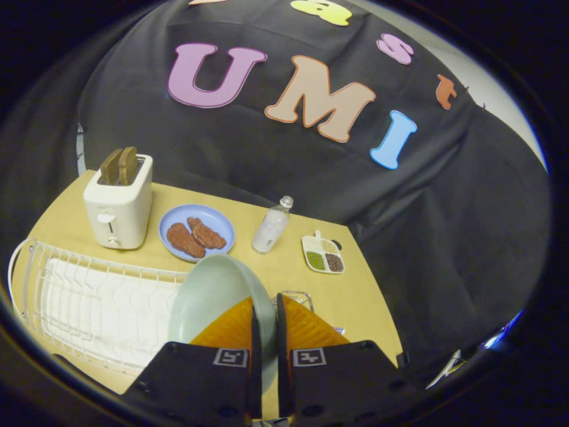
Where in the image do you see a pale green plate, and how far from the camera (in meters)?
(213,292), 0.201 meters

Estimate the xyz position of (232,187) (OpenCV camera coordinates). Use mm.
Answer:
(-212, -122, 766)

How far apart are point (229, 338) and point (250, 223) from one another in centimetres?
55.9

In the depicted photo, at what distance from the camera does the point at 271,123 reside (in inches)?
23.71

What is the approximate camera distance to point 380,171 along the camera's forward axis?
30.00 inches

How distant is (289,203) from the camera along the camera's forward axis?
45.8cm

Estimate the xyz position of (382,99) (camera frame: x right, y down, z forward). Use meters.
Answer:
(0.388, -0.508, 0.556)

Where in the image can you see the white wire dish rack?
(84, 296)

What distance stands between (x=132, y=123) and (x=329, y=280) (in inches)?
37.00

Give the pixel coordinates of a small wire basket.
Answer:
(297,295)

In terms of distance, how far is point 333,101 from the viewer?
559mm

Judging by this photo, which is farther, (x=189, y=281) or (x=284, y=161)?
(x=284, y=161)

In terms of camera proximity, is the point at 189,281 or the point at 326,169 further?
the point at 326,169

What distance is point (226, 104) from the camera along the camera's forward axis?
529 mm

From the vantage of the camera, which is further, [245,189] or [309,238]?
[245,189]

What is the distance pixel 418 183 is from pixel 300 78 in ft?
2.56

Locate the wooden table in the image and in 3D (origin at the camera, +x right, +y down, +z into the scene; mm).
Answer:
(351, 296), at (210, 291, 524)

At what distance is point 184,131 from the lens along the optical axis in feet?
1.88

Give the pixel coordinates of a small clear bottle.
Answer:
[272, 225]

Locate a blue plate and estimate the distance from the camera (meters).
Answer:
[212,217], 0.545 meters

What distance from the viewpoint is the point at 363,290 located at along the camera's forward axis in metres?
0.56

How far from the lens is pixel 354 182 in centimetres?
78.6

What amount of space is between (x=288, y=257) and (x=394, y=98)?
81.1 centimetres
